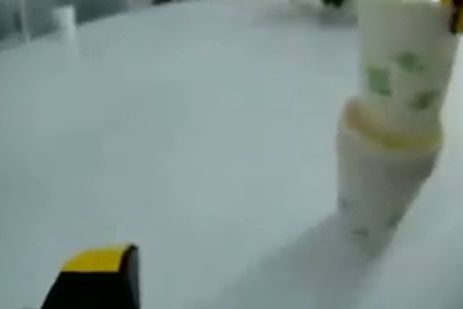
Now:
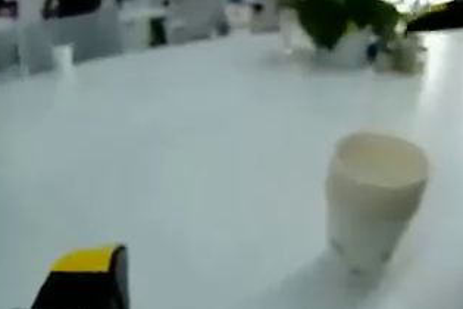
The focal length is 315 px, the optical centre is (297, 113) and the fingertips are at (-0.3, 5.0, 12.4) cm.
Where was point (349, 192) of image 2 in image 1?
[358, 153]
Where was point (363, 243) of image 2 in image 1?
[372, 207]
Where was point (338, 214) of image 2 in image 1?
[347, 174]
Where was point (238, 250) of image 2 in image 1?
[245, 211]
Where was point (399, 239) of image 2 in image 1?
[407, 205]
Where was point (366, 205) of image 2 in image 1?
[375, 168]
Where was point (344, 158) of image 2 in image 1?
[353, 120]
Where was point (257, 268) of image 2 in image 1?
[264, 230]
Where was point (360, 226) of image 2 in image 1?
[368, 189]
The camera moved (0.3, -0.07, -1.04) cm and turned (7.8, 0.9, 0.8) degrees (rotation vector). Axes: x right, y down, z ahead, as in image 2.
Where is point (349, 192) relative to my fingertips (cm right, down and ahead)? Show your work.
Same point in image 1: (358, 153)
Lens distortion: small
With the camera's turn undone = (358, 153) rotated by (-7.8, -0.9, -0.8) degrees = (355, 197)
Parallax in x = 355 - 349 = 6 px, too small to triangulate
Depth by eye: about 19.2 cm
Right of the camera: about 3.3 cm
Down from the camera: about 4.9 cm
Offset = (right, down, depth) - fingertips = (3.3, 4.9, 19.2) - (-0.3, 5.0, 12.4) = (3.6, -0.1, 6.8) cm
Would closing now pinch that exact spot? no
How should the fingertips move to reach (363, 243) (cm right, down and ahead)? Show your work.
Same point in image 1: (372, 207)
Lens distortion: too large to triangulate
Depth by eye: about 20.1 cm
Right of the camera: about 4.6 cm
Down from the camera: about 9.0 cm
Offset = (right, down, depth) - fingertips = (4.6, 9.0, 20.1) - (-0.3, 5.0, 12.4) = (4.9, 4.0, 7.7) cm
Would closing now pinch that exact spot? no
